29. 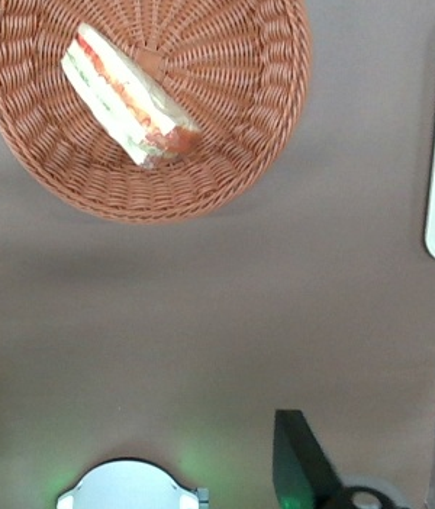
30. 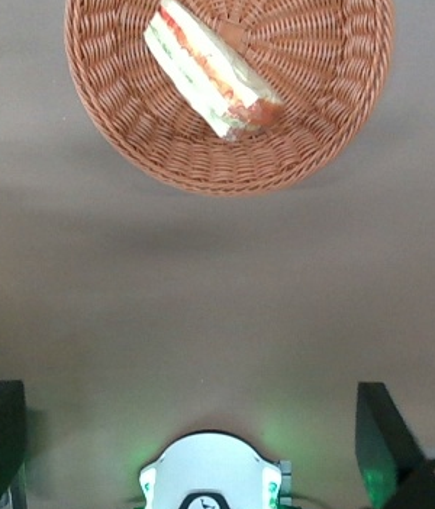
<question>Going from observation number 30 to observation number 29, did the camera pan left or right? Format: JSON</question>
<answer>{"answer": "right"}</answer>
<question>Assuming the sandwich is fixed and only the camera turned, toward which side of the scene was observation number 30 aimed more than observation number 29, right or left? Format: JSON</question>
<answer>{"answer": "left"}</answer>
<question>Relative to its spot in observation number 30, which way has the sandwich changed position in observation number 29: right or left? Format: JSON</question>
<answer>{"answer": "left"}</answer>
